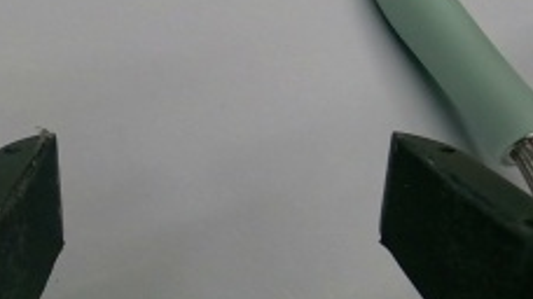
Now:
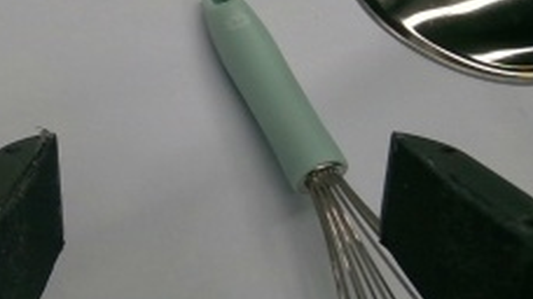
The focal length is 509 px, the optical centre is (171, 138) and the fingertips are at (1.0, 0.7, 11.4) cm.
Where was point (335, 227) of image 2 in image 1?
out of view
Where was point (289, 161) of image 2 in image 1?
[487, 128]
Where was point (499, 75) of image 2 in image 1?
out of view
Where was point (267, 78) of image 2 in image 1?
[455, 36]
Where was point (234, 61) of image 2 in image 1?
[408, 21]
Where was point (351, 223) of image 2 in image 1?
out of view
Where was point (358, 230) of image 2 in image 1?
out of view
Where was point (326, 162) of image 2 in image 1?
out of view
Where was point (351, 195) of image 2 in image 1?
out of view
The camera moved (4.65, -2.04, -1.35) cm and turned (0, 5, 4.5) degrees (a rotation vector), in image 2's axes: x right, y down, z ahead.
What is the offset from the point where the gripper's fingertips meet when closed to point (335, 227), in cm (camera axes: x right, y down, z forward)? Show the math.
In image 1: out of view, so can't triangulate
Depth by eye ~ 17.9 cm
Right of the camera = (x - centre x) * depth / focal length = (335 - 171) * 17.9 / 509 = 5.8 cm
Down from the camera = (y - centre y) * depth / focal length = (227 - 138) * 17.9 / 509 = 3.1 cm
Offset = (right, down, depth) - fingertips = (5.8, 3.1, 17.9) - (1.0, 0.7, 11.4) = (4.8, 2.4, 6.5) cm
Between the fingers? no
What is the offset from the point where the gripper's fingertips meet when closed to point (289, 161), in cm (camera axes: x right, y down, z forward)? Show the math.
In image 1: (487, 128)
Lens distortion: small
With the camera's turn undone = (487, 128) rotated by (0, -5, -4.5) degrees = (427, 107)
Disparity in x = 427 - 289 = 138 px
Pixels from centre = 427 - 171 = 256 px
Depth = (focal length * move right - pixels from centre * move ahead) / disparity = (509 * 4.65 - 256 * (-1.35)) / 138 = (2366.85 - (-345.6)) / 138 = 2712.45 / 138 = 19.7 cm
Right of the camera = (x - centre x) * depth / focal length = (289 - 171) * 19.7 / 509 = 4.6 cm
Down from the camera = (y - centre y) * depth / focal length = (161 - 138) * 19.7 / 509 = 0.9 cm
Offset = (right, down, depth) - fingertips = (4.6, 0.9, 19.7) - (1.0, 0.7, 11.4) = (3.6, 0.2, 8.3) cm
Between the fingers? no
